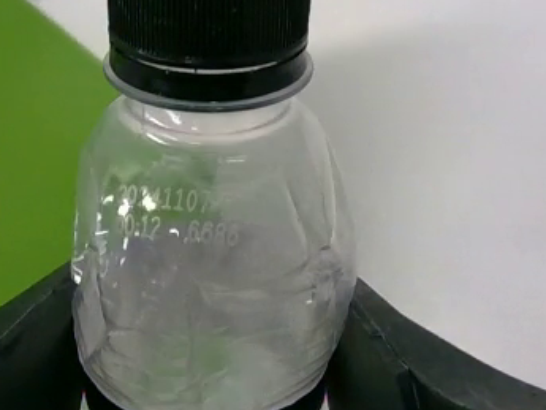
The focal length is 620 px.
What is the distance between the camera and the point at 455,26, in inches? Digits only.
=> 19.7
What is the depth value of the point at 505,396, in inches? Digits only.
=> 2.8
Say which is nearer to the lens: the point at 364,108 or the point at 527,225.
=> point at 527,225
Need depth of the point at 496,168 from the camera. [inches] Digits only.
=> 17.8
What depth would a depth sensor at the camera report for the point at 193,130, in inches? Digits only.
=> 4.0
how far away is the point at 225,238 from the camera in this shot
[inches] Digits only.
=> 4.0
